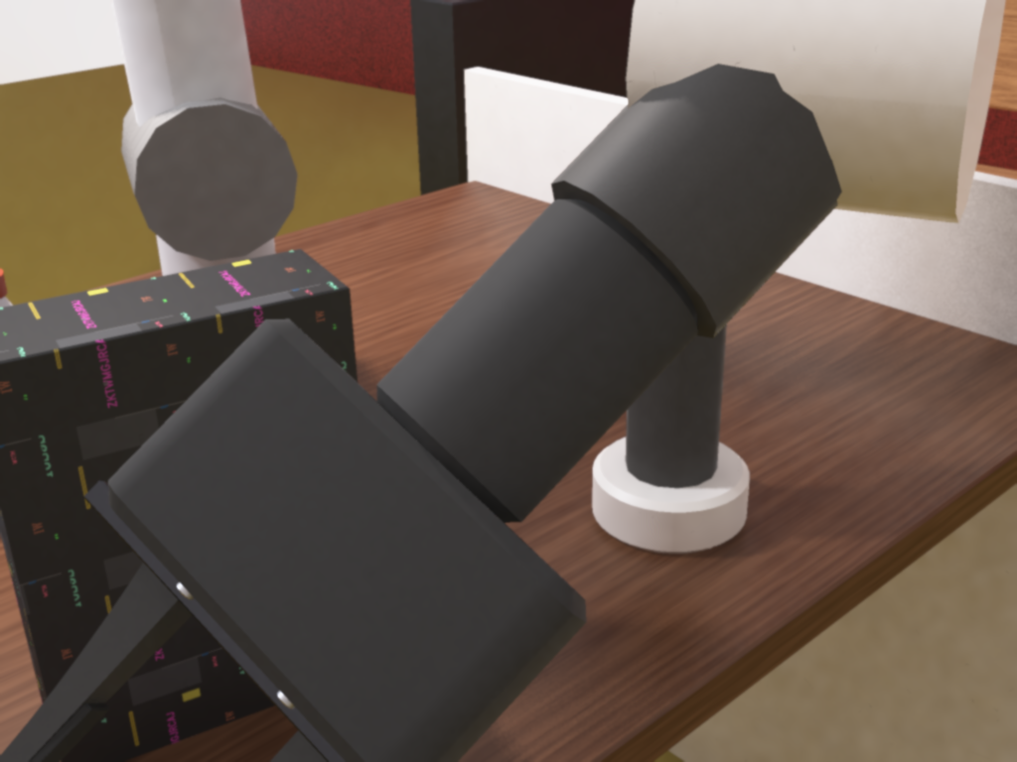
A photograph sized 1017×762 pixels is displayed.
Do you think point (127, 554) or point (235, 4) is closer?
point (127, 554)

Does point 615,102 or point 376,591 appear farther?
point 615,102

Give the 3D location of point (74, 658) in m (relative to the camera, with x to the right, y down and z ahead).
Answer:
(-0.189, 0.121, 0.524)

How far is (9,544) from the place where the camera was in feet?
1.603

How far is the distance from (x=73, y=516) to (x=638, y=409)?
0.322m

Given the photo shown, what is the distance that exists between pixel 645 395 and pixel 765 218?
410 mm

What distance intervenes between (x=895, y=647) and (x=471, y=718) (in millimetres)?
980

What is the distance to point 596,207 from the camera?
11.01 inches

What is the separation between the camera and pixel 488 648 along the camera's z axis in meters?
0.251

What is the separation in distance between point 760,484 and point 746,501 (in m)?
0.057

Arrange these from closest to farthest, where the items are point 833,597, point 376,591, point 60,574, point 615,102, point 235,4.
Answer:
point 376,591 < point 60,574 < point 833,597 < point 235,4 < point 615,102

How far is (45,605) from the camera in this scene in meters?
0.507

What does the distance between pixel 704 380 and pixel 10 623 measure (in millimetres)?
404

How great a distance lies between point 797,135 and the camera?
0.893ft

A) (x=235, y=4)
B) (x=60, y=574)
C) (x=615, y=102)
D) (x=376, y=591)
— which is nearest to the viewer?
(x=376, y=591)

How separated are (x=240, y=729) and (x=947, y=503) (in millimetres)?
446

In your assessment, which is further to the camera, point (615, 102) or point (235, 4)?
point (615, 102)

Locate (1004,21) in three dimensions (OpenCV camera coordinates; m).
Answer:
(0.795, -0.577, 1.920)

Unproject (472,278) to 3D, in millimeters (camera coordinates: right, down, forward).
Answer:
(-33, -95, 1103)

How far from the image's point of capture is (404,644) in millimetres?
254

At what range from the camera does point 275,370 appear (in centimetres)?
27.2

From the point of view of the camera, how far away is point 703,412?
0.682 meters

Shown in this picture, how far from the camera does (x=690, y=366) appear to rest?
665mm
